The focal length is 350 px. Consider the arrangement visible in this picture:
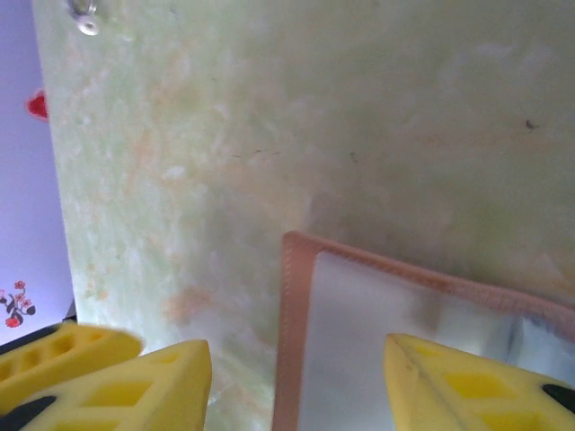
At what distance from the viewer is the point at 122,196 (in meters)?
0.283

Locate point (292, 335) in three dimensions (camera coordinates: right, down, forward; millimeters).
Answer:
(1, 54, 159)

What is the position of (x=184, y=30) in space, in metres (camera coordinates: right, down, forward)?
(-0.056, -0.098, 0.183)

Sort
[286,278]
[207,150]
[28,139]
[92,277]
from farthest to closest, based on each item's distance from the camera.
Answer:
1. [28,139]
2. [92,277]
3. [207,150]
4. [286,278]

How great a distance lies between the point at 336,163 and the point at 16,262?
1.771 feet

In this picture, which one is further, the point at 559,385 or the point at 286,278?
the point at 286,278

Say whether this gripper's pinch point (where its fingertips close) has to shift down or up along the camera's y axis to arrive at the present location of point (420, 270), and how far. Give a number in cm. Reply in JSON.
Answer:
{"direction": "up", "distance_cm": 1.9}

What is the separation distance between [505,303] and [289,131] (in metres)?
0.096

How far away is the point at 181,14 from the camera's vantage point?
183mm

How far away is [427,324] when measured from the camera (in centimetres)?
10.9

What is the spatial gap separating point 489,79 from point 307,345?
11.8 cm

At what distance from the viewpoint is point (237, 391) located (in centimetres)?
20.7

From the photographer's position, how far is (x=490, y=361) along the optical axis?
0.239 feet

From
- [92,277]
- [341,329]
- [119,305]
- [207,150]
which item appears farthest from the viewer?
[92,277]

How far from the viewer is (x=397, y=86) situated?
0.108 meters

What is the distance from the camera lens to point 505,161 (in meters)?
0.091

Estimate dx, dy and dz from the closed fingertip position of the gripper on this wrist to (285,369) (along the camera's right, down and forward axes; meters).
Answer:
(-0.004, 0.037, 0.074)

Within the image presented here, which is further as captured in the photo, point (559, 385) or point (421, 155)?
point (421, 155)

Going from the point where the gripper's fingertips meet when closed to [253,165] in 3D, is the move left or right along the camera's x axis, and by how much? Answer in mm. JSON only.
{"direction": "left", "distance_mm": 19}

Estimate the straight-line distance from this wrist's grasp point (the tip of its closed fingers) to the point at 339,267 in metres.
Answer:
0.045

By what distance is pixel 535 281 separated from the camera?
0.091 metres

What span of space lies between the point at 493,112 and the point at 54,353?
188 mm

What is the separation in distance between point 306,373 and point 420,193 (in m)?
0.095

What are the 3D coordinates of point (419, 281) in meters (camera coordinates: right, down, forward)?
(0.040, 0.021, 0.109)

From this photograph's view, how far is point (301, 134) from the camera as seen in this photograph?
13.9 cm

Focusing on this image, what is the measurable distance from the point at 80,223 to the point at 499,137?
0.414m

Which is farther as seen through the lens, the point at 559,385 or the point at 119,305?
the point at 119,305
